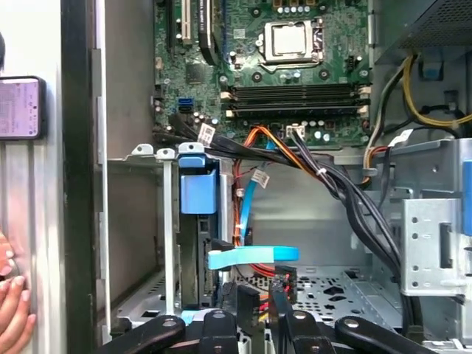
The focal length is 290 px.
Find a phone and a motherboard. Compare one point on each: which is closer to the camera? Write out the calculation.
Phone: at (22, 117), depth: about 36.4 cm
Motherboard: at (281, 66), depth: about 32.9 cm
Compare the depths: 32.9 < 36.4
Closer to the camera: motherboard
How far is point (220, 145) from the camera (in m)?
0.271
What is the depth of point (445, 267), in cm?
17.9
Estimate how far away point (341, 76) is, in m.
0.325
